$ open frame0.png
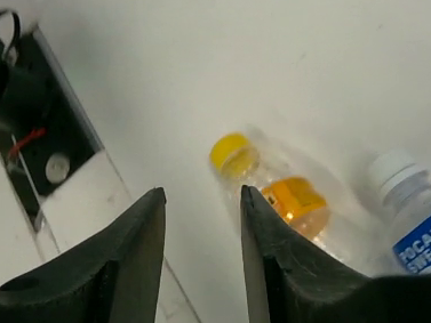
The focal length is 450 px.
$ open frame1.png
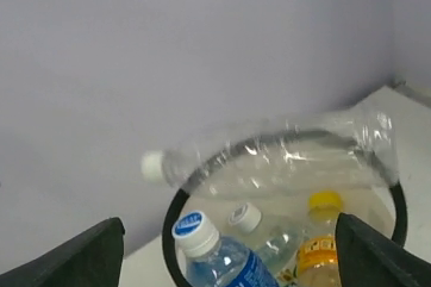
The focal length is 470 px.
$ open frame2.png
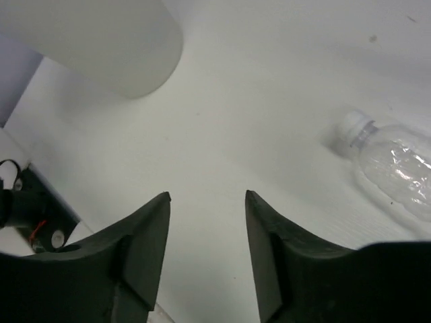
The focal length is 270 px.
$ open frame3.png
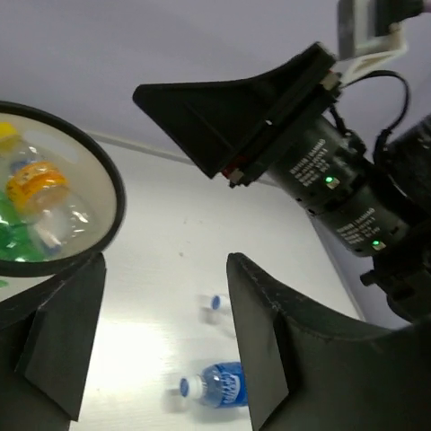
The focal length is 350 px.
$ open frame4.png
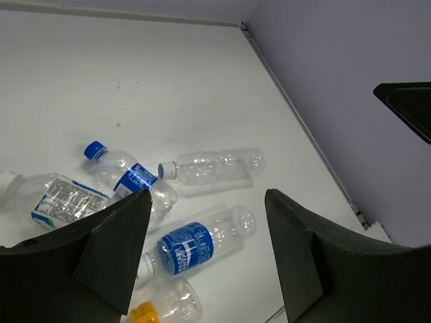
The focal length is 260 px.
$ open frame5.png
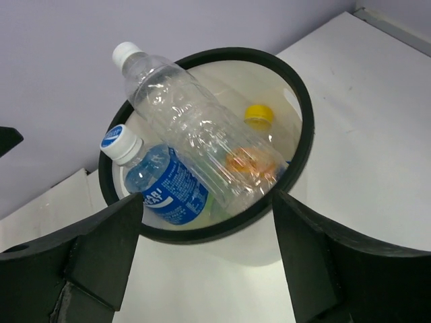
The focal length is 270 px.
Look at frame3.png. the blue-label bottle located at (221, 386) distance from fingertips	16 inches
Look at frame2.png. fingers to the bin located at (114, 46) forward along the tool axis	10 inches
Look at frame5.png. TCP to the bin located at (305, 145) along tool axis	2 inches
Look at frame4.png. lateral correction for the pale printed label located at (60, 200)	Left: 7 inches
